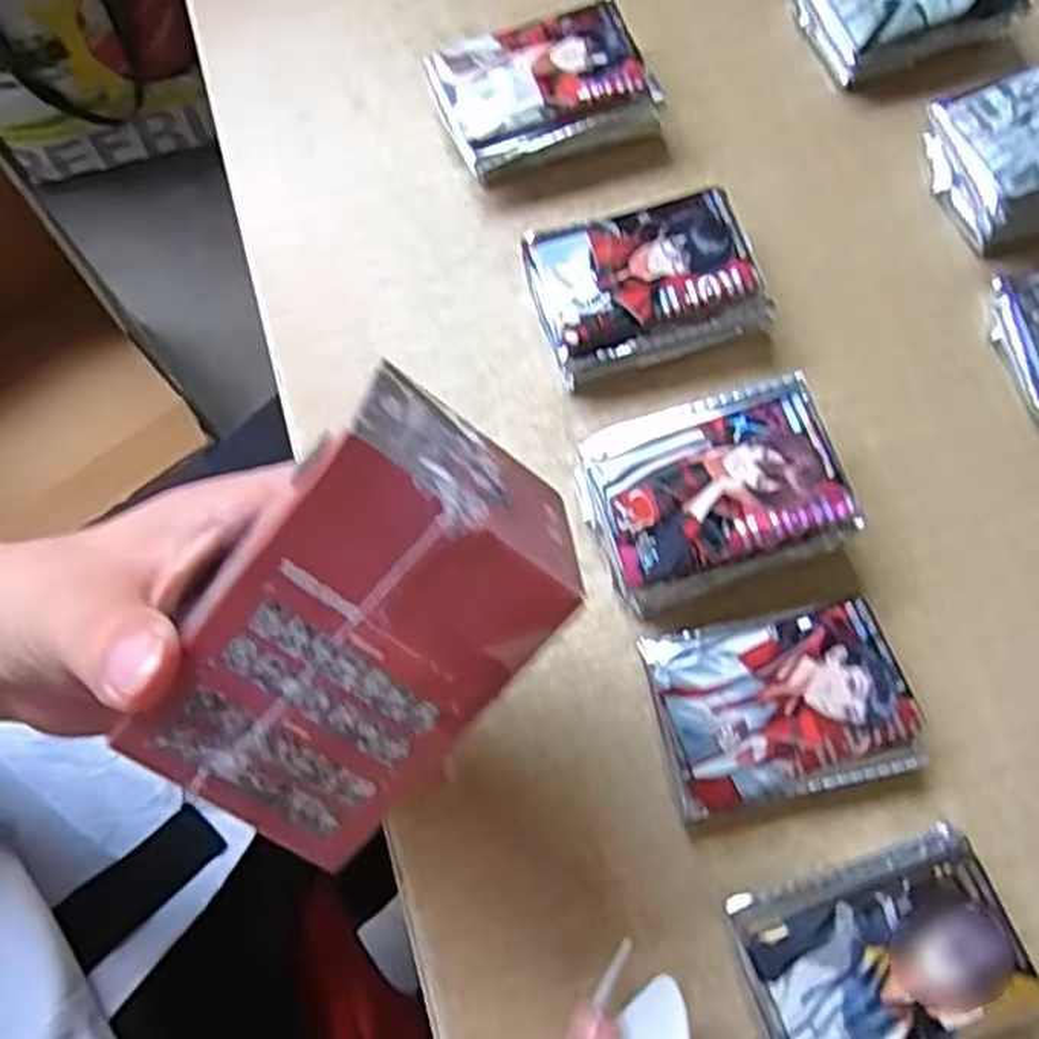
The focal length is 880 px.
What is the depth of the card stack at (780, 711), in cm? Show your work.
Edge pixels: (660, 735), (905, 676)
True span: about 9.3 cm
Span in the image = sqrt((905 - 660)^2 + (735 - 676)^2) = 252 px
Distance from the camera = focal length * true span / span in the image = 880 * 9.3 / 252 = 32.5 cm
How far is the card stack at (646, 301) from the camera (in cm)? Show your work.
Edge pixels: (539, 315), (751, 246)
True span: about 9.4 cm
Span in the image = sqrt((751 - 539)^2 + (315 - 246)^2) = 223 px
Distance from the camera = focal length * true span / span in the image = 880 * 9.4 / 223 = 37.1 cm
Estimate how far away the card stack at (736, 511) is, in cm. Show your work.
Edge pixels: (594, 537), (832, 443)
True span: about 9.8 cm
Span in the image = sqrt((832 - 594)^2 + (537 - 443)^2) = 256 px
Distance from the camera = focal length * true span / span in the image = 880 * 9.8 / 256 = 33.7 cm
